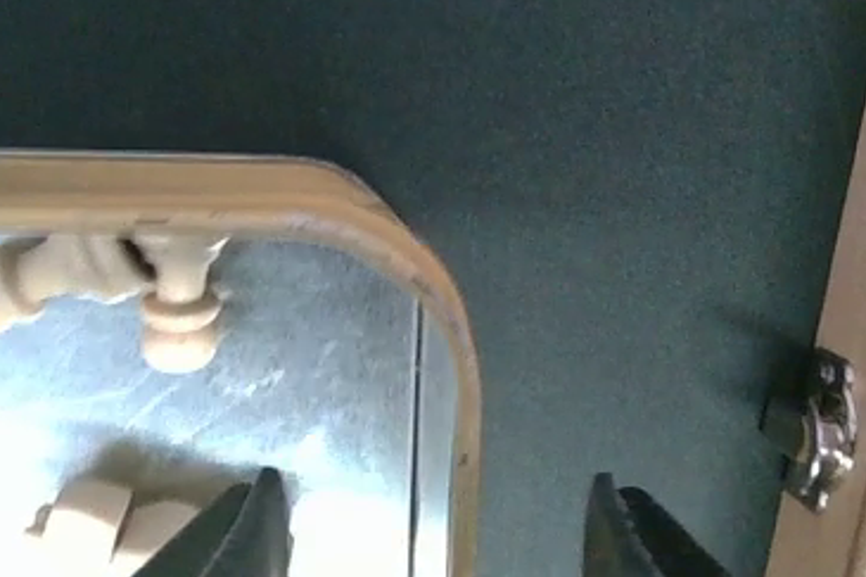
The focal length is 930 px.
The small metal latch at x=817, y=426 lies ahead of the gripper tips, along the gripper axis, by 0.048 meters.
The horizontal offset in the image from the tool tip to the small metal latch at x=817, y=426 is 0.061 meters to the right.
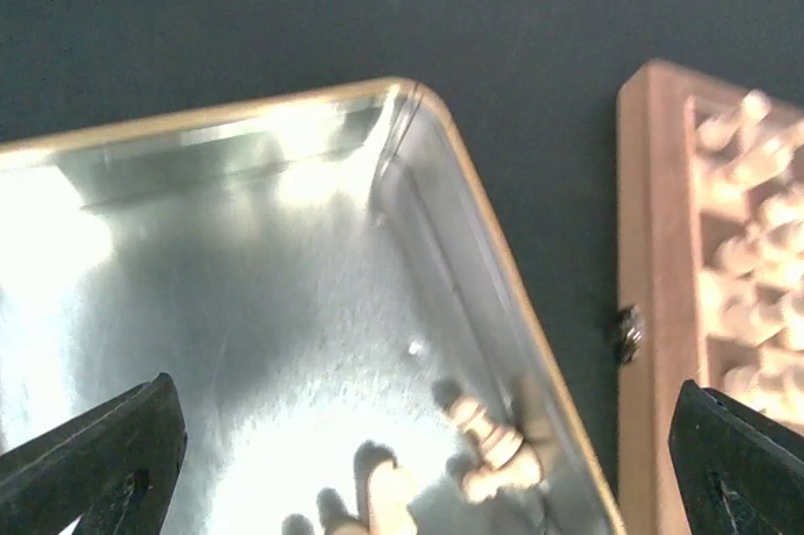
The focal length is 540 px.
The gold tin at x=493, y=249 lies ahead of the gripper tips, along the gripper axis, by 0.094 meters.
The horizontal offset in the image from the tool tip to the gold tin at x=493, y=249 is 0.022 meters to the right.
